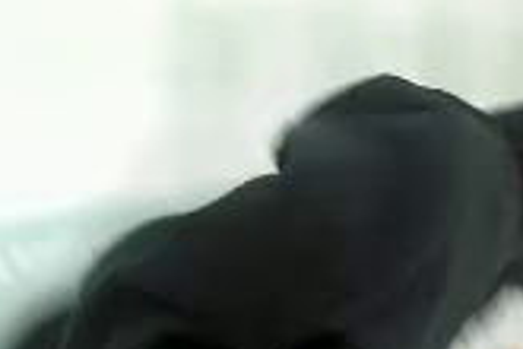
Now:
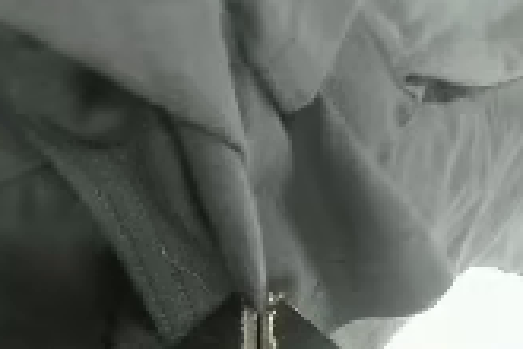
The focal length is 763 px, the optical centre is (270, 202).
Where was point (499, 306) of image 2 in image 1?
out of view
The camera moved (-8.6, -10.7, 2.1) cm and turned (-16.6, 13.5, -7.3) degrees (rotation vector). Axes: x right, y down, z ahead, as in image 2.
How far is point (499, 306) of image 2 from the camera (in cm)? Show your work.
Same point in image 1: out of view, so can't triangulate
Depth ≈ 55.4 cm
